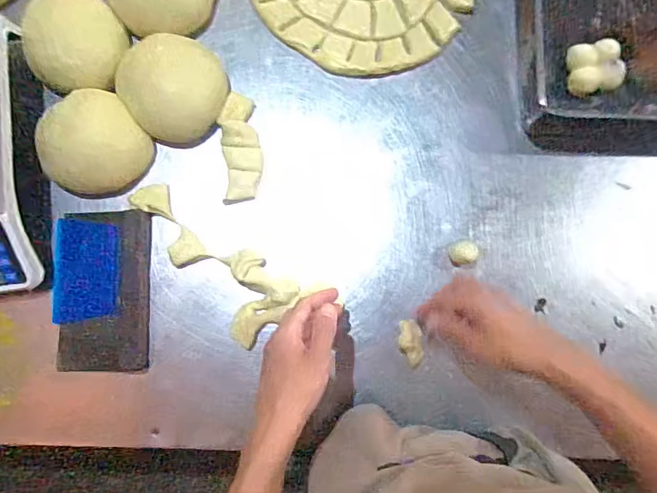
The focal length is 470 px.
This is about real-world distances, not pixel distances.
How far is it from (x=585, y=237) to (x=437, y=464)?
364 millimetres

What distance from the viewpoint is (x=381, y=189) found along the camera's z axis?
60.8cm

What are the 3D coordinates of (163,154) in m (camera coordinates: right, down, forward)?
(-0.206, -0.115, 0.592)

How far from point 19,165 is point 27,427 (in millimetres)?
396

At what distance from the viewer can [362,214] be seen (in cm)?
60.7

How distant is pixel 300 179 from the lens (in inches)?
24.04

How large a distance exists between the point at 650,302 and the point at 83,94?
2.360ft

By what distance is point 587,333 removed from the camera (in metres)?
0.547

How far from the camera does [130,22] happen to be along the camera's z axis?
0.606 metres

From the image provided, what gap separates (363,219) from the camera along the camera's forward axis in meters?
0.606

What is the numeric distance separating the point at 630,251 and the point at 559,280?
9.7 centimetres

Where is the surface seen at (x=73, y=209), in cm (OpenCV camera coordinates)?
(-31.1, -4.5, 57.8)

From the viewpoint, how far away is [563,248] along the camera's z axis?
1.879 feet

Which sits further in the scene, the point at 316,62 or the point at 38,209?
the point at 316,62

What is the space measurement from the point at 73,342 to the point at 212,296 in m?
0.176

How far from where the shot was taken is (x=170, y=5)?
0.614m

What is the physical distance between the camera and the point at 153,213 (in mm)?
587

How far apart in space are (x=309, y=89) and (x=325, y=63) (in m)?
0.039

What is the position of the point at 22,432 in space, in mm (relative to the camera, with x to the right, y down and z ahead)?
(-442, 269, 669)
